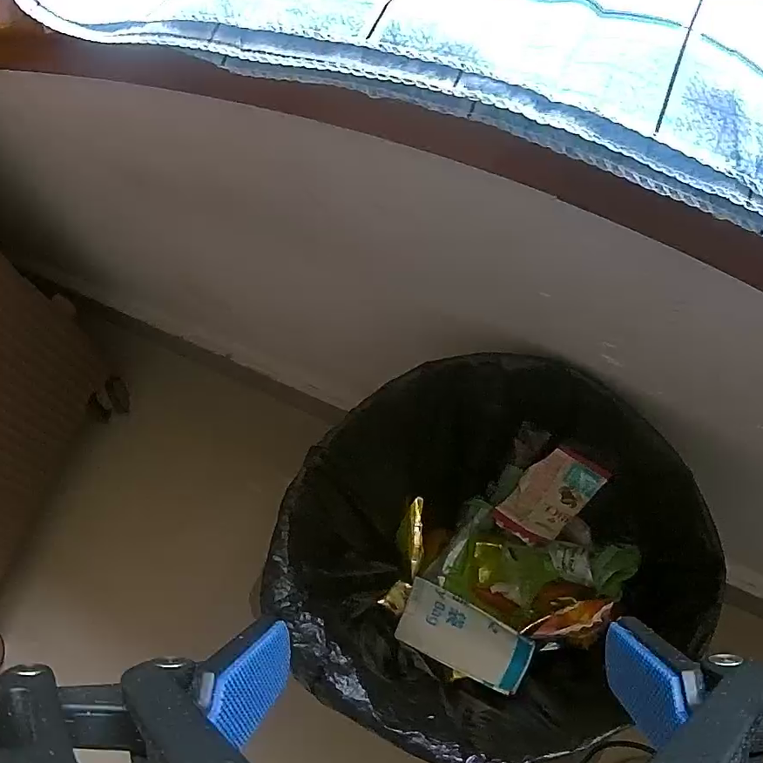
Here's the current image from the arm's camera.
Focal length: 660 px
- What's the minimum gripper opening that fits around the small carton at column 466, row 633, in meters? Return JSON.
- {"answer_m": 0.057}
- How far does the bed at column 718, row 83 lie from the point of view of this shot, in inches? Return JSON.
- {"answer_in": 7.5}
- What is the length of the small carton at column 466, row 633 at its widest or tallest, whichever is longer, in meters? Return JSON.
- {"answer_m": 0.119}
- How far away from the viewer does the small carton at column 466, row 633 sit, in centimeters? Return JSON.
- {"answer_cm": 55.1}
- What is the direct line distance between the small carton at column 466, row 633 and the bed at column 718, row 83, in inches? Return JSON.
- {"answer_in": 18.1}
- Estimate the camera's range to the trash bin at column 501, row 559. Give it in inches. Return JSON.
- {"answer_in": 22.4}
